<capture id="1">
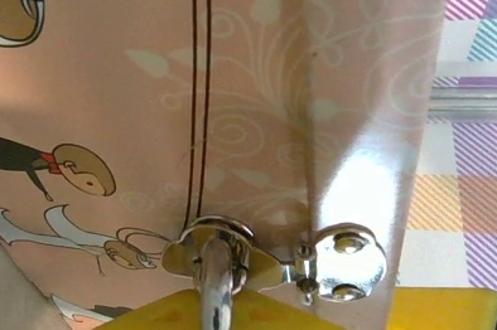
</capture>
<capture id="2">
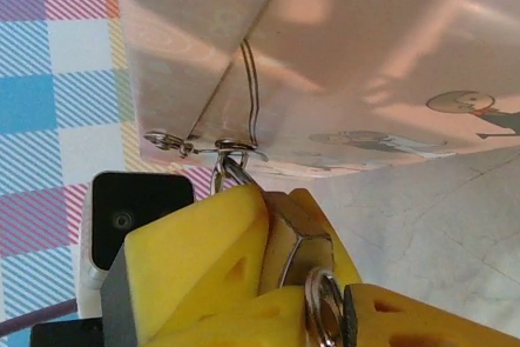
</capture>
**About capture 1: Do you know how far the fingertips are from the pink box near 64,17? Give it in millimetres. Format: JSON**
{"estimate_mm": 61}

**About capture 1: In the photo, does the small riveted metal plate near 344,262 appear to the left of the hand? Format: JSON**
{"estimate": false}

